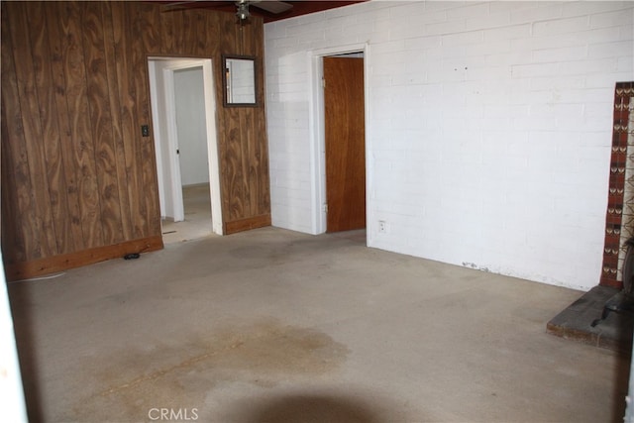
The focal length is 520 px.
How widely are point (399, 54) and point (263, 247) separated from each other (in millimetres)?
2349

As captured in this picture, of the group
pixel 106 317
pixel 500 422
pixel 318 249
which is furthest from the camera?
pixel 318 249

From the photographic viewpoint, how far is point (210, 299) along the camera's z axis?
3934 mm

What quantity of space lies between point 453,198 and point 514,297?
1.10 meters

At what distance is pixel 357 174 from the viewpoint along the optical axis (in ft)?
20.1

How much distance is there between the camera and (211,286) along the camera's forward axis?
4.23 metres

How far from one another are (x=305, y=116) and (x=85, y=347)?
345cm

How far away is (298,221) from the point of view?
611 centimetres

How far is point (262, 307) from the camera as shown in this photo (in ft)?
12.3

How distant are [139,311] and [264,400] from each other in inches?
61.9

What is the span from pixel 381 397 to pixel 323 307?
121 cm

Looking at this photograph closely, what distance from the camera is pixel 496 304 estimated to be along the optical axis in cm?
371

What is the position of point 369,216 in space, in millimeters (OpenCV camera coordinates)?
(534, 51, 5312)

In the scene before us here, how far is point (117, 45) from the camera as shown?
4855 mm

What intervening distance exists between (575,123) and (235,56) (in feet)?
11.9

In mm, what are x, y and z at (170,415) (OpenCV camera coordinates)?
(-693, 968, 2453)

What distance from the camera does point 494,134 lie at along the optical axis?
167 inches

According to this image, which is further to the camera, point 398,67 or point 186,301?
point 398,67

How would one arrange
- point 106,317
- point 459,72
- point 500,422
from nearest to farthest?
1. point 500,422
2. point 106,317
3. point 459,72

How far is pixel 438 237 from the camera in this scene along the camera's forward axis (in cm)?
476

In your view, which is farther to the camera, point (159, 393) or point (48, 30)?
point (48, 30)

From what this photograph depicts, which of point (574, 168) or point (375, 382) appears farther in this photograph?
point (574, 168)

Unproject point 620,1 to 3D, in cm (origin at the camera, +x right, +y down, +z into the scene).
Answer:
(204, -141, 348)
